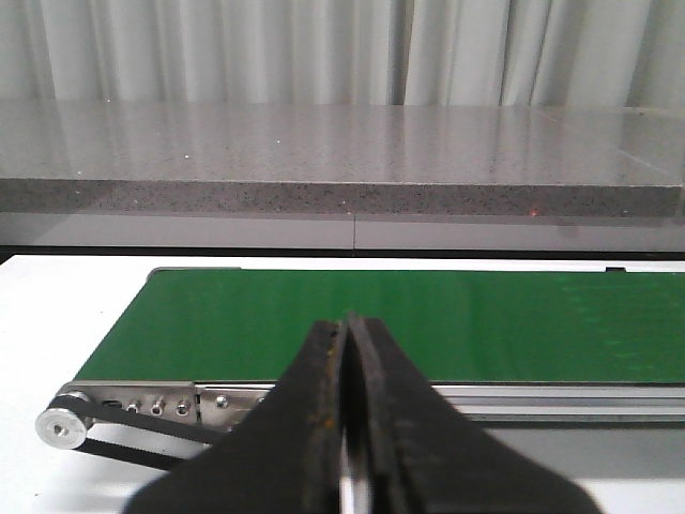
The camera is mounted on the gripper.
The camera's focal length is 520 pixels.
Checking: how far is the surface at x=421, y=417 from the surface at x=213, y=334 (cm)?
30.5 cm
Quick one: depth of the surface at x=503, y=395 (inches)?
12.3 in
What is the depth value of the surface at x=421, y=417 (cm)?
7.8 cm
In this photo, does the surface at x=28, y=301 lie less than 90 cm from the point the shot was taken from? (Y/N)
Y
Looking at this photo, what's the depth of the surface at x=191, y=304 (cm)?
40.2 cm
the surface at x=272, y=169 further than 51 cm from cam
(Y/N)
Y
